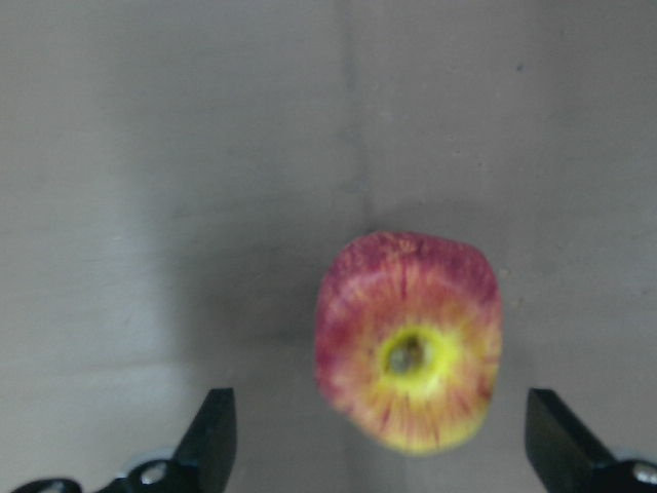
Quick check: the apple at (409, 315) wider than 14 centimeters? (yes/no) No
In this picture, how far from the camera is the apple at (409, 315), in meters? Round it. Around 0.18 meters
